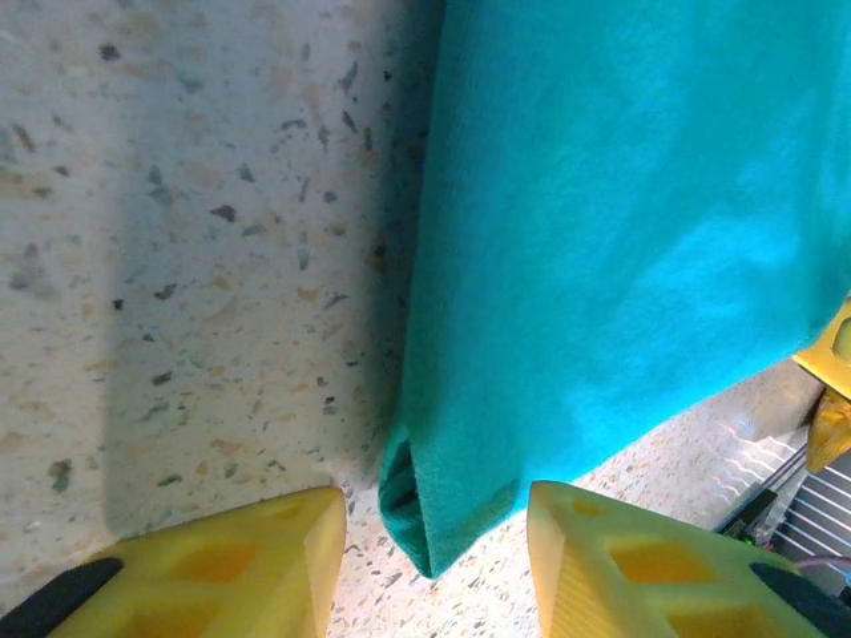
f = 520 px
How much lateral travel brings the tool tip in line with the teal cloth at [636, 206]? right by 3.5 cm
How far is the teal cloth at [636, 206] beyond where the jaws currently end, along the gripper axis? 2.1 cm
Please report the up or down distance, in the wrist camera image, between the gripper's pointing line and the teal cloth at [636, 206]. up by 5.0 cm
